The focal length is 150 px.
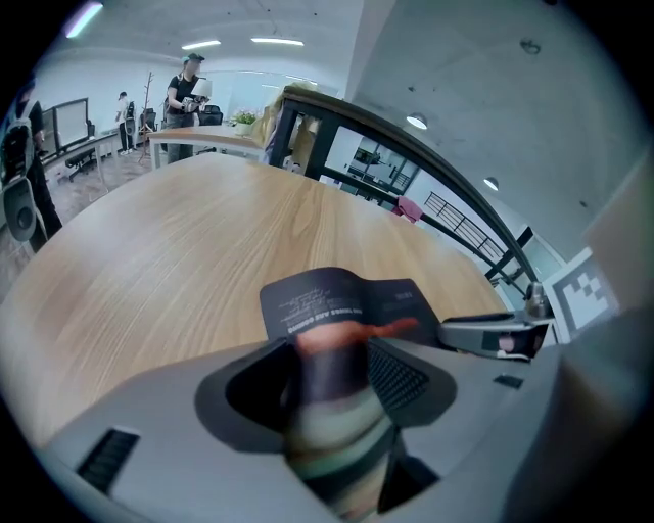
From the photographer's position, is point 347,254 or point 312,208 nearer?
point 347,254

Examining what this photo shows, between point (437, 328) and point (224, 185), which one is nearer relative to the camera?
point (437, 328)

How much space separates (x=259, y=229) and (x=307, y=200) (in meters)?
0.149

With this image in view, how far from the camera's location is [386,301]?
0.165m

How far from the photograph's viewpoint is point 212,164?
0.927 ft

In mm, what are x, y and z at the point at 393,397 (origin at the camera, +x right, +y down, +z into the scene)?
(34, 69, 61)

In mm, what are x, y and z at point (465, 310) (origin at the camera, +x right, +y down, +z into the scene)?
(277, 93, 242)

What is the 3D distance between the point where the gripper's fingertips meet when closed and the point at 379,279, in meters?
0.114

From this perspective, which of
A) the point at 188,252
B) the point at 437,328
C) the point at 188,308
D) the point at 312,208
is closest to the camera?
the point at 188,308

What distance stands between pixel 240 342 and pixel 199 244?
0.110 meters

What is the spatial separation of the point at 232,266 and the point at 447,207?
7.433 m

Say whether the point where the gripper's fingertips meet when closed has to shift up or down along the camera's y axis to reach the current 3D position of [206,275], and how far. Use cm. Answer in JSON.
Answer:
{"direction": "up", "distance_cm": 4.4}

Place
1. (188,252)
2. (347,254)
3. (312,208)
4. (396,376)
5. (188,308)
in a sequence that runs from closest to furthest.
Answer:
(396,376)
(188,308)
(188,252)
(347,254)
(312,208)

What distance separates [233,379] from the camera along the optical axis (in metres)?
0.044

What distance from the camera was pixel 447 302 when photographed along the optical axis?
0.231 metres

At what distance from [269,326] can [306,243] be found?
11.8 cm

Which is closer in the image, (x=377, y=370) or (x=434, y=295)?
(x=377, y=370)

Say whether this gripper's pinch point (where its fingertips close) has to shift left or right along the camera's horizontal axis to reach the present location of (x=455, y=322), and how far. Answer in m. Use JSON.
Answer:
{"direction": "right", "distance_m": 0.131}

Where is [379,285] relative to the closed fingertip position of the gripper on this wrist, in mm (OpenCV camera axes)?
(57, -27, 75)

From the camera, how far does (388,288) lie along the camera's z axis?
188 millimetres

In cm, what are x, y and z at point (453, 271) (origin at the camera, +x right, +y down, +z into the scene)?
(34.8, 1.9, 35.8)

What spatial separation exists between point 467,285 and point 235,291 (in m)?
0.511

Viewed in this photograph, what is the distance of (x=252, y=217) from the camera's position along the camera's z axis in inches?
7.65

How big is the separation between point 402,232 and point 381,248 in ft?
0.548

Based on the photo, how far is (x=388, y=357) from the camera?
0.223ft

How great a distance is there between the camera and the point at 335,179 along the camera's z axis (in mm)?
551

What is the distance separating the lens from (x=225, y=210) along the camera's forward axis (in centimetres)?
18.2
